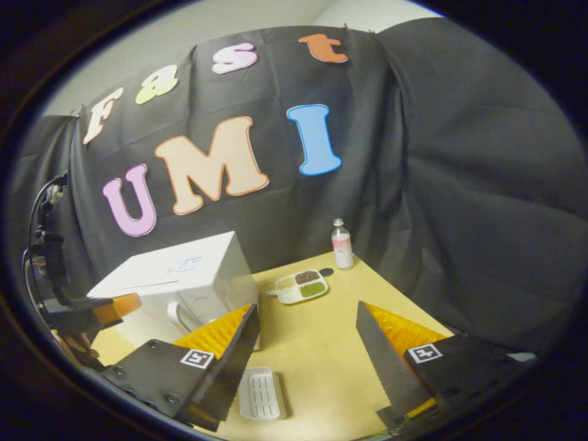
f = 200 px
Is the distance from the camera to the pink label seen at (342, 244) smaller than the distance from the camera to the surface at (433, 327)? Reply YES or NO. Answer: NO
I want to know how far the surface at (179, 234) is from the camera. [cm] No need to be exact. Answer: 63cm
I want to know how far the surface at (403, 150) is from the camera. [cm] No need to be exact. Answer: 66cm
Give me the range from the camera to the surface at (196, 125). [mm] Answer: 538mm
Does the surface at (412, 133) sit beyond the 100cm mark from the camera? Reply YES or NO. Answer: NO
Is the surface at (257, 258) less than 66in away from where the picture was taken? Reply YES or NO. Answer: YES
